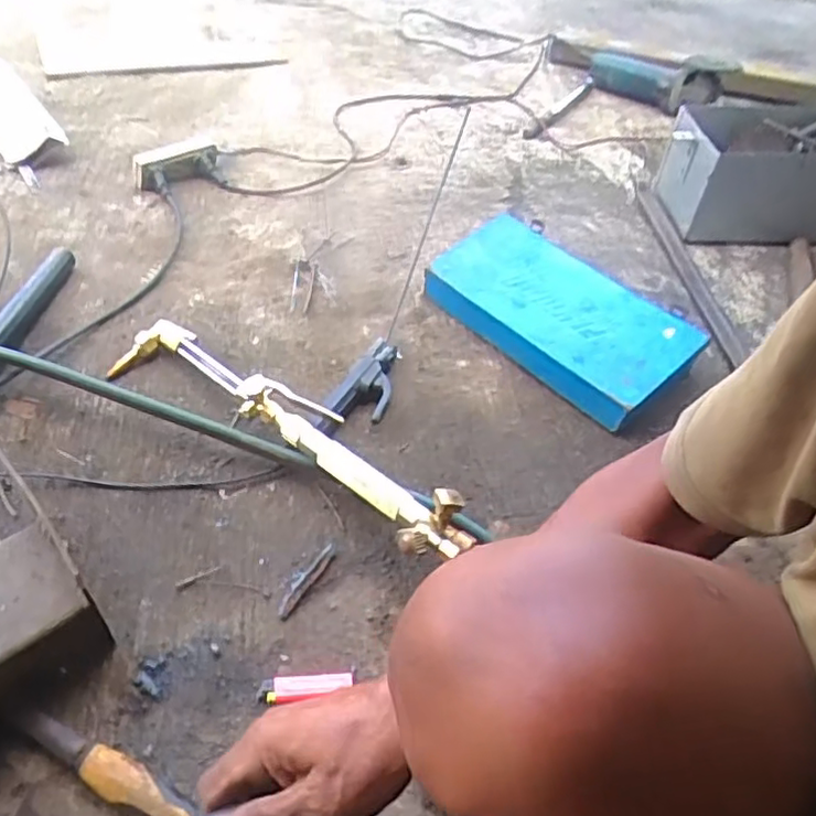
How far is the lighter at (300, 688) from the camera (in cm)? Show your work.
Edge pixels: (258, 694), (354, 677)
Real size ≈ 8.3 cm
Size in the image = sqrt((354 - 258)^2 + (694 - 677)^2) = 97 px
Focal length ≈ 710 px
Depth = focal length * real size / size in the image = 710 * 8.3 / 97 = 60.8 cm
